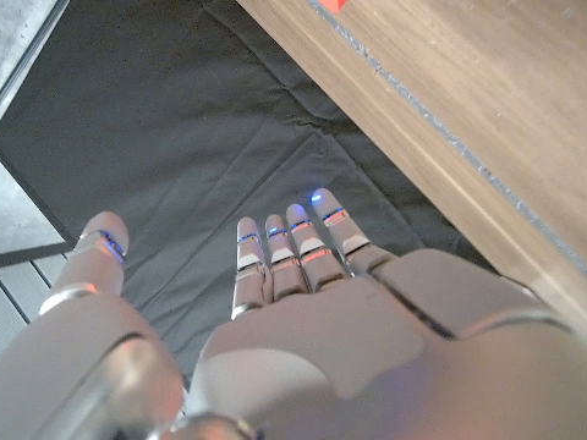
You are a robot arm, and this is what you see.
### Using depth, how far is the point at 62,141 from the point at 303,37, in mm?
783 millimetres

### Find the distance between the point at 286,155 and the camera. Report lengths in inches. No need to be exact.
27 inches

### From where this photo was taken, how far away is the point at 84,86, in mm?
721 millimetres

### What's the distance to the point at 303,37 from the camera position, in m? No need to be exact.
0.48 metres

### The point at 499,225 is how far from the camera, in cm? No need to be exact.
45 centimetres

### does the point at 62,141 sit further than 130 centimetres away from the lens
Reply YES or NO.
NO

